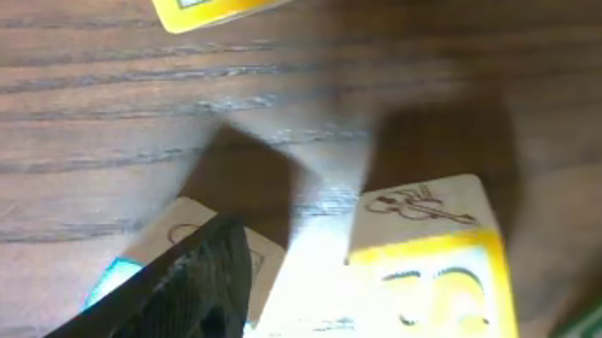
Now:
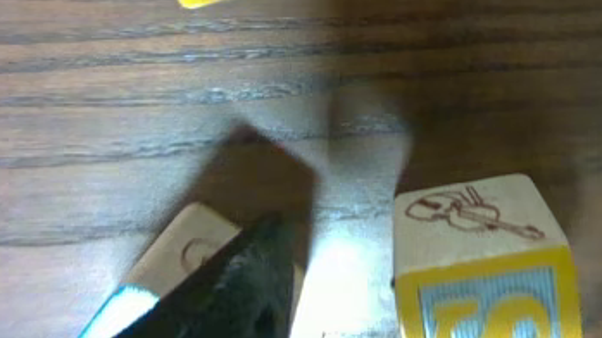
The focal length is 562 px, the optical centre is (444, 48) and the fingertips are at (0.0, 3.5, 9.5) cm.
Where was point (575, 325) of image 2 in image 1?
[507, 300]
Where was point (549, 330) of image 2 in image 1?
[484, 304]
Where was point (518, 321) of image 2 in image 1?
[456, 297]
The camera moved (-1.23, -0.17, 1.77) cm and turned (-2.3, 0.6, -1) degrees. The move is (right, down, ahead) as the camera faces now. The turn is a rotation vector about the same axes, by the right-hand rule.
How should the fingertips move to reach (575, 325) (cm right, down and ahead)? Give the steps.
Match in image 1: (507, 300)
Lens distortion: small
With the camera's turn undone = (507, 300) rotated by (2.3, -0.6, 1) degrees = (496, 274)
Disparity in x = 496 - 575 = -79 px
Pixels from centre = 496 - 444 = 52 px
Depth = (focal length * move right - pixels from centre * move ahead) / disparity = (562 * (-1.23) - 52 * 1.77) / (-79) = (-691.26 - 92.04) / (-79) = -783.3 / (-79) = 9.9 cm
Right of the camera = (x - centre x) * depth / focal length = (575 - 444) * 9.9 / 562 = 2.3 cm
Down from the camera = (y - centre y) * depth / focal length = (325 - 48) * 9.9 / 562 = 4.9 cm
From the fingertips = (right, down, depth) - fingertips = (2.3, 4.9, 9.9) - (0.0, 3.5, 9.5) = (2.3, 1.4, 0.4) cm
If I closed now, would that point be between the fingertips? maybe
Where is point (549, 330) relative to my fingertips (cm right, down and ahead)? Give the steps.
Match in image 1: (484, 304)
Lens distortion: small
With the camera's turn undone = (484, 304) rotated by (2.3, -0.6, 1) degrees = (473, 278)
Disparity in x = 473 - 549 = -76 px
Pixels from centre = 473 - 444 = 29 px
Depth = (focal length * move right - pixels from centre * move ahead) / disparity = (562 * (-1.23) - 29 * 1.77) / (-76) = (-691.26 - 51.33) / (-76) = -742.59 / (-76) = 9.8 cm
Right of the camera = (x - centre x) * depth / focal length = (549 - 444) * 9.8 / 562 = 1.8 cm
Down from the camera = (y - centre y) * depth / focal length = (330 - 48) * 9.8 / 562 = 4.9 cm
From the fingertips = (right, down, depth) - fingertips = (1.8, 4.9, 9.8) - (0.0, 3.5, 9.5) = (1.8, 1.4, 0.3) cm
If I closed now, would that point be between the fingertips? maybe
